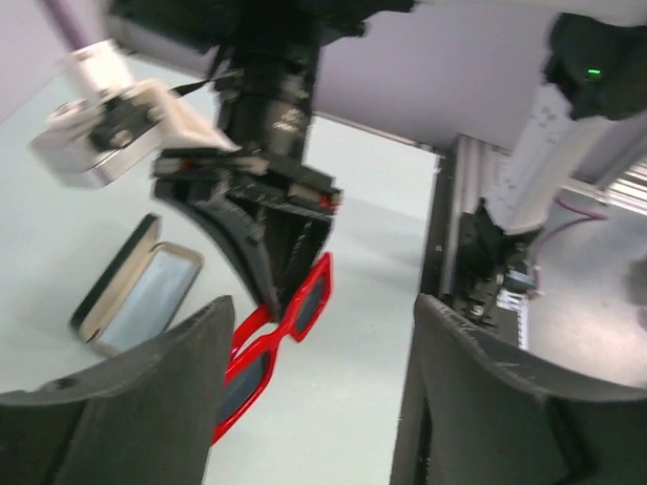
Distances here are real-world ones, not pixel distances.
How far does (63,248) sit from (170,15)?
0.413 m

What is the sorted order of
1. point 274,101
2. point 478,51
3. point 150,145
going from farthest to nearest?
point 478,51
point 274,101
point 150,145

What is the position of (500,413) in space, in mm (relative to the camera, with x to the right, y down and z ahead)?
(32, 31, 73)

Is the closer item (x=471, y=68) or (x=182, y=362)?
(x=182, y=362)

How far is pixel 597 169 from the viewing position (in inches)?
29.97

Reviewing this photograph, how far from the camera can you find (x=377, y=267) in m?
0.608

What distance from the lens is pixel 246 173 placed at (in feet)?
0.711

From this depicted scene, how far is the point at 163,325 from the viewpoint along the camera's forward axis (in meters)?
0.500

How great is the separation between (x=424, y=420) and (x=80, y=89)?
489 mm

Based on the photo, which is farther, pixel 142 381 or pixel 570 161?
pixel 570 161

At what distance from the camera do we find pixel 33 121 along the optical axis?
0.615 m

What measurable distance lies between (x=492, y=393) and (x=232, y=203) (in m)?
0.172

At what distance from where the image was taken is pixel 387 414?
495 millimetres

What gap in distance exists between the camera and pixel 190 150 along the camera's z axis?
8.02 inches

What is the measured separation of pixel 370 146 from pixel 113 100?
2.043ft

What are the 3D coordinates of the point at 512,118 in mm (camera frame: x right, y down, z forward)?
(345, -228, 744)

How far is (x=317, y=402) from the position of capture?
1.598 feet

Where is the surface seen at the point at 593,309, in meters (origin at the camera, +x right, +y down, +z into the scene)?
(0.423, 0.104, 0.628)

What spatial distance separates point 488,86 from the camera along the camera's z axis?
710 millimetres

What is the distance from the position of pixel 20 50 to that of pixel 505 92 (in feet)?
2.569

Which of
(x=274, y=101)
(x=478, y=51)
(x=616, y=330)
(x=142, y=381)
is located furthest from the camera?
(x=478, y=51)

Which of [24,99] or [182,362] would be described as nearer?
[182,362]

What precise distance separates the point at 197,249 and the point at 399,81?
1.526 feet
